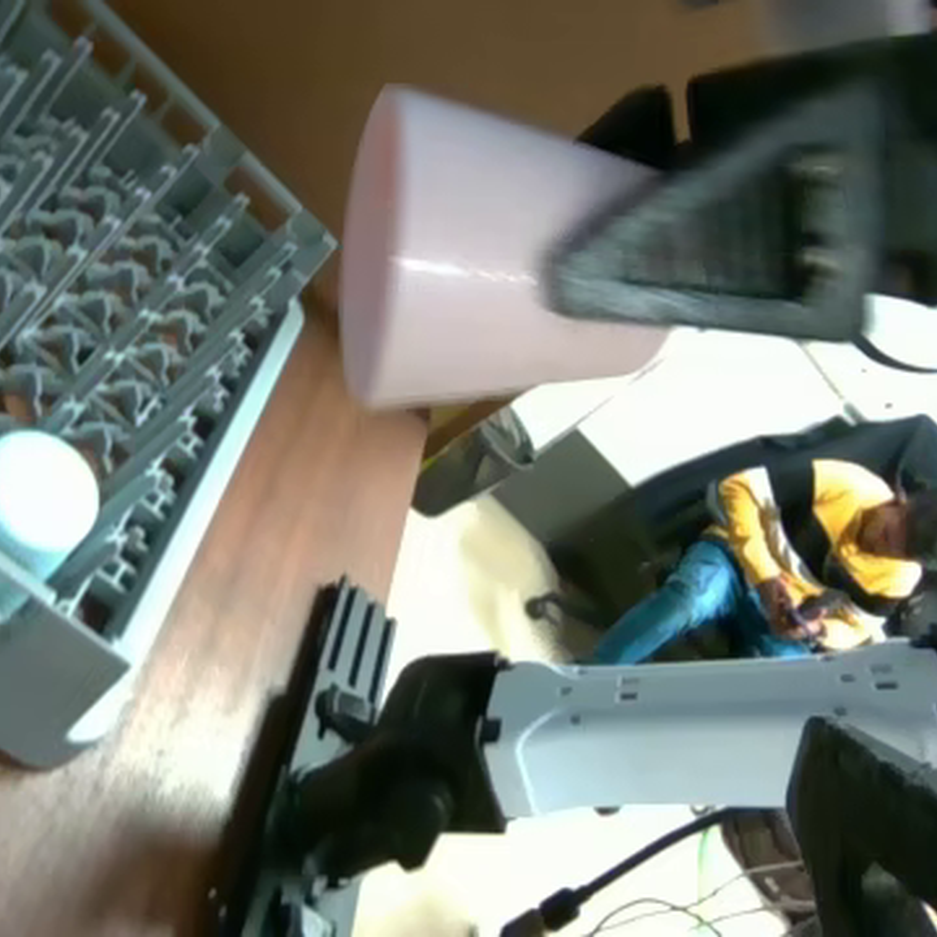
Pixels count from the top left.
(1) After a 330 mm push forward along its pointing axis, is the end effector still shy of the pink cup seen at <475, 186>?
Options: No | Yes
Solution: No
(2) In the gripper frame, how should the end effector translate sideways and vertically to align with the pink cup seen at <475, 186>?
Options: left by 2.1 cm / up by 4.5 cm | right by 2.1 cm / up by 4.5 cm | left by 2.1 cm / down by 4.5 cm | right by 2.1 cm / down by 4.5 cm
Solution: right by 2.1 cm / up by 4.5 cm
